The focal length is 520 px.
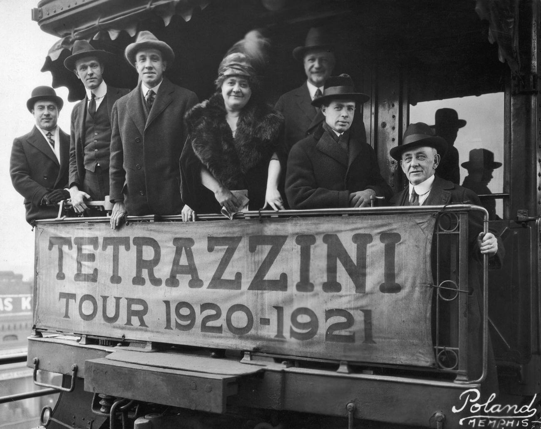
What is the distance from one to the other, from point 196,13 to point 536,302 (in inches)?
153

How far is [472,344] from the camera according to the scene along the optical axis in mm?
3482

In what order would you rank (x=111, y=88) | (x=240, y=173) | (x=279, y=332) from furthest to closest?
(x=111, y=88)
(x=240, y=173)
(x=279, y=332)

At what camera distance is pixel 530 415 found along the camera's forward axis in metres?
3.93

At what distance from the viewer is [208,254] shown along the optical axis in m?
4.53

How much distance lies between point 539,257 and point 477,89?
60.0 inches

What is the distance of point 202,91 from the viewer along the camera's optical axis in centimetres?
529

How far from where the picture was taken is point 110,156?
224 inches

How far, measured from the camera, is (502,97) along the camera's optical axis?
443 centimetres

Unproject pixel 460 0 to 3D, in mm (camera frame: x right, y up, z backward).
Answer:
(1490, 1679, -4062)

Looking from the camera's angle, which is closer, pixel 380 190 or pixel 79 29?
pixel 380 190

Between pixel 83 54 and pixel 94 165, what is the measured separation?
1279mm

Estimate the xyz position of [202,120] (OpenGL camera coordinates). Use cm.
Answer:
(-67, 93, -513)

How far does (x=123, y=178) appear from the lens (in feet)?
18.4

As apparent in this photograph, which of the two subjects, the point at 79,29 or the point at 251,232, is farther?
the point at 79,29

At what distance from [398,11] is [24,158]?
483 centimetres

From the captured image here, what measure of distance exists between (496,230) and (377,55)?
1952mm

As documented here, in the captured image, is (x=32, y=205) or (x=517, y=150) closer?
(x=517, y=150)

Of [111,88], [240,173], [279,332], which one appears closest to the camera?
[279,332]

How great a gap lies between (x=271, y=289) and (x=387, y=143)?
5.94 feet

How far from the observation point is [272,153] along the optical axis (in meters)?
4.77

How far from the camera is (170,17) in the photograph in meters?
4.84

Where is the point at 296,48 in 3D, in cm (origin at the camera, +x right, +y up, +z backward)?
(24, 152, -477)
